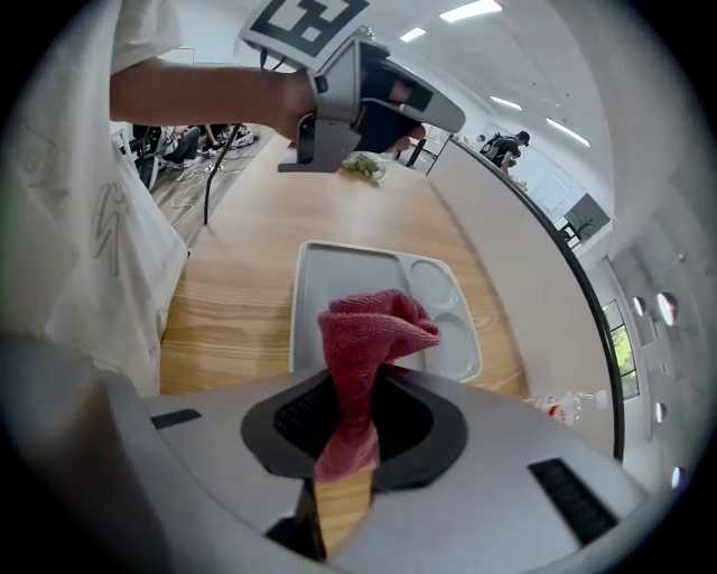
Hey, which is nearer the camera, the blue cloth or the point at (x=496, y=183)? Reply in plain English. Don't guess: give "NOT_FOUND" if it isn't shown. NOT_FOUND
What's the z-distance of the tray from the camera? Reply in plain English. Don't guess: give "NOT_FOUND" if it isn't shown. The range from the camera to the tray is 209 millimeters.
Please compare the cloth and the point at (x=310, y=140) and say which is nearer to the camera. Reply in plain English. Don't guess: give "NOT_FOUND" if it isn't shown. The cloth and the point at (x=310, y=140) differ in depth, and the closer of them is the cloth.
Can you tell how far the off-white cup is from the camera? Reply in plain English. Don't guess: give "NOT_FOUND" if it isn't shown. NOT_FOUND
